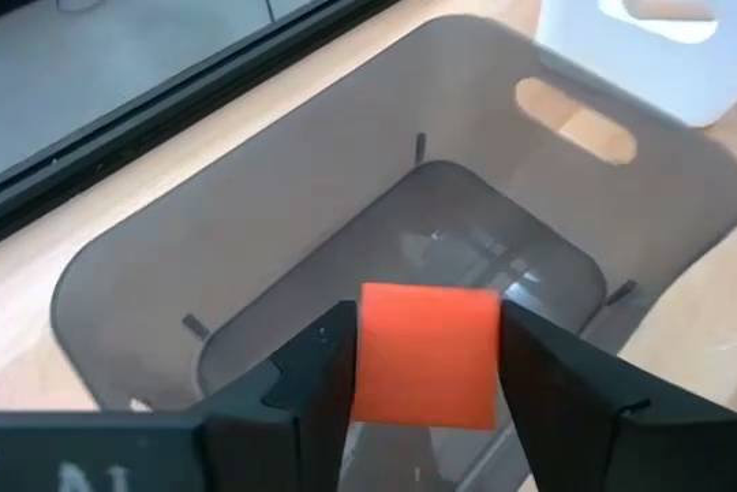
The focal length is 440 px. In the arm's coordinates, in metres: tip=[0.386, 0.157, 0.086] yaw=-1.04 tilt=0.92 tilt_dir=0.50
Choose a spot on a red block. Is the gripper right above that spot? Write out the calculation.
Red block: pixel (426, 351)
Spot straight below the gripper: (421, 327)
Gap right in the image ≈ 0.000 m
Gap up in the image ≈ -0.010 m
Image right, in the arm's axes = (cos(yaw), sin(yaw)) = (cos(-1.04), sin(-1.04)) = (0.506, -0.862)
Image up, in the arm's axes = (-sin(yaw), cos(yaw)) = (0.862, 0.506)
Move = gap right · image right + gap up · image up = 0.000 · (0.506, -0.862) + (-0.010) · (0.862, 0.506) = (-0.009, -0.005) m
New position = tip + move = (0.386, 0.157) + (-0.009, -0.005) = (0.377, 0.152) m
Distance to move = √((-0.009)² + (-0.005)²) = 0.010 m
Lined up (within 0.02 m)? 0.010 < 0.02, so yes
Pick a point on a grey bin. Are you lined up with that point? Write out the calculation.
Grey bin: pixel (650, 205)
Spot straight below the gripper: (421, 327)
Gap right in the image ≈ 0.100 m
Gap up in the image ≈ 0.067 m
Image right, in the arm's axes = (cos(yaw), sin(yaw)) = (cos(-1.04), sin(-1.04)) = (0.506, -0.862)
Image up, in the arm's axes = (-sin(yaw), cos(yaw)) = (0.862, 0.506)
Move = gap right · image right + gap up · image up = 0.100 · (0.506, -0.862) + 0.067 · (0.862, 0.506) = (0.108, -0.052) m
New position = tip + move = (0.386, 0.157) + (0.108, -0.052) = (0.494, 0.105) m
Distance to move = √(0.108² + (-0.052)²) = 0.120 m
Lined up (within 0.02 m)? 0.120 ≥ 0.02, so no
